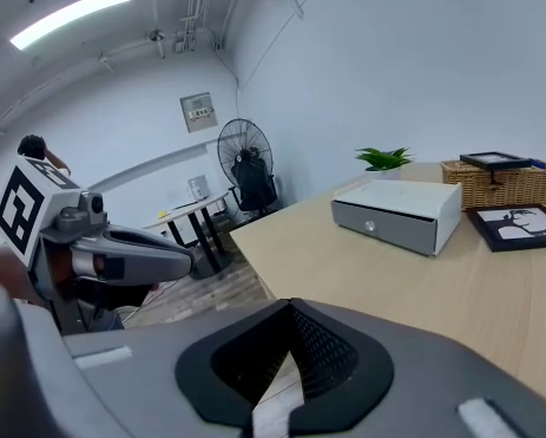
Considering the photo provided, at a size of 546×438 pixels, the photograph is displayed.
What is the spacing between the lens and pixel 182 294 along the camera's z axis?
5.485ft

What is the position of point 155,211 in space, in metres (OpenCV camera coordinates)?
(-1.779, -0.097, 2.471)

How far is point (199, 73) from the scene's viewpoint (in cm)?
220.1

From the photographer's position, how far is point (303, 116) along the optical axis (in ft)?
4.822

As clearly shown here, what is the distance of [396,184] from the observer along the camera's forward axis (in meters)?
0.346

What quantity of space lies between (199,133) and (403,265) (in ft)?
9.514

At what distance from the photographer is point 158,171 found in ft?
7.771

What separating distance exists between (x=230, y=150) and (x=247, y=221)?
4.438 feet

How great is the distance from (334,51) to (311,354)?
1489 mm

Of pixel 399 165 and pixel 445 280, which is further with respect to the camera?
pixel 399 165

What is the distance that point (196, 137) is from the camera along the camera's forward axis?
8.011ft

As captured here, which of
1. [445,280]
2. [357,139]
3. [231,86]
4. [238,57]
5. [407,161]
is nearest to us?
[445,280]

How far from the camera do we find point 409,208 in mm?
238

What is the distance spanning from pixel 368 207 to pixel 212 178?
270.0 cm

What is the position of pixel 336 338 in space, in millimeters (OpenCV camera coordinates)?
(24, 47, 60)

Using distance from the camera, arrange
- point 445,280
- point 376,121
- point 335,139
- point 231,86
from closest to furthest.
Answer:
point 445,280, point 376,121, point 335,139, point 231,86

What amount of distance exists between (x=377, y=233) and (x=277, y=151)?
206.2 centimetres

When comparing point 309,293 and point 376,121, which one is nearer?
point 309,293

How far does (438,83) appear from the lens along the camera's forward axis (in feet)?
1.589

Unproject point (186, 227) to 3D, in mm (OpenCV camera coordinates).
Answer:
(-1337, 131, 2665)

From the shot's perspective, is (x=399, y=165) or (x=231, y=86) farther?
(x=231, y=86)

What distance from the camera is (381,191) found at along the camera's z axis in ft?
1.127

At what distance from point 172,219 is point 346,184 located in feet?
4.517
